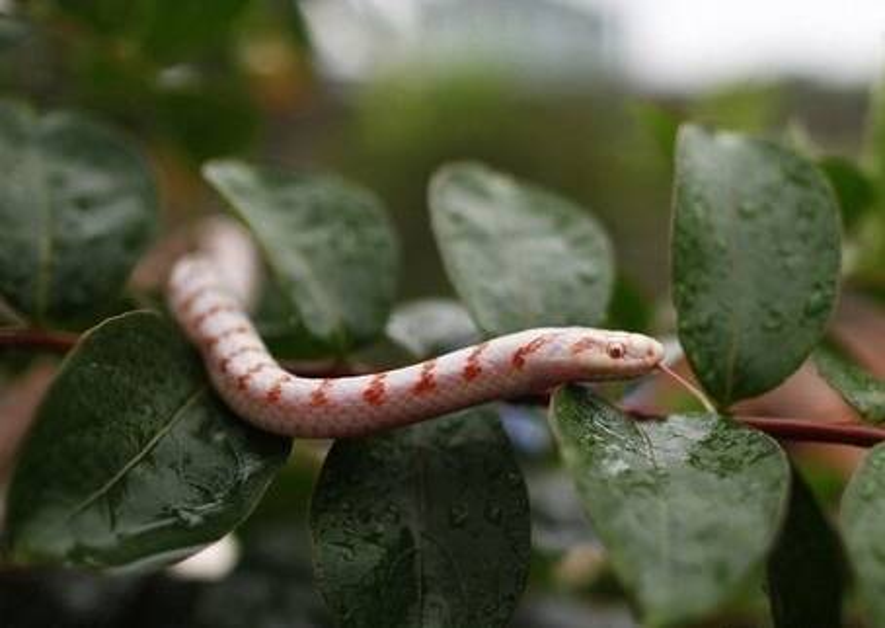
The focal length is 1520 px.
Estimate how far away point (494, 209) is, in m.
0.260
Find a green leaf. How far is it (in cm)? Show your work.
Location: (133, 455)
Edges: (10, 554), (211, 392)
Size in the image = √((211 − 10)² + (554 − 392)²) = 258 px
True size ≈ 3.4 cm
Distance = focal length × true size ÷ size in the image = 1520 × 3.4 ÷ 258 = 20.0 cm
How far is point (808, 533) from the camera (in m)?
0.208
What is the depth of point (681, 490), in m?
0.188
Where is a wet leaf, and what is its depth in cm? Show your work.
Location: (751, 260)
Edges: (745, 137), (755, 394)
Size in the image = √((755 − 745)² + (394 − 137)²) = 257 px
True size ≈ 3.9 cm
Distance = focal length × true size ÷ size in the image = 1520 × 3.9 ÷ 257 = 23.1 cm
